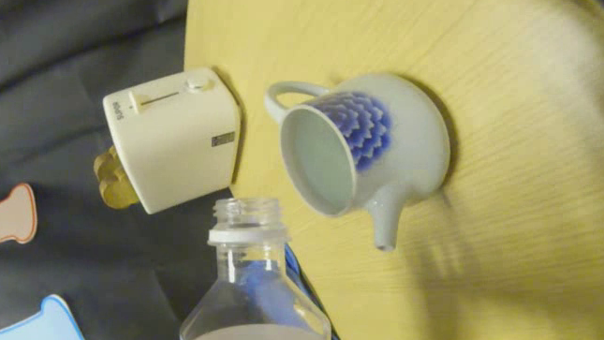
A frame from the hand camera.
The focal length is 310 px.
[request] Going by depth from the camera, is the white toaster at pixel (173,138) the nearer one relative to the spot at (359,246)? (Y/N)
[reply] N
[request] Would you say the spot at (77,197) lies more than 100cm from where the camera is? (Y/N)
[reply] N
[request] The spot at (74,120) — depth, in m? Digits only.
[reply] 0.526
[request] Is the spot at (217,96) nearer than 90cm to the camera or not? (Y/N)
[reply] Y
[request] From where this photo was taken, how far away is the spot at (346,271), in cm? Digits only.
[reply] 30.6
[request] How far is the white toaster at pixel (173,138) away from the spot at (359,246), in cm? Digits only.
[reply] 24.5
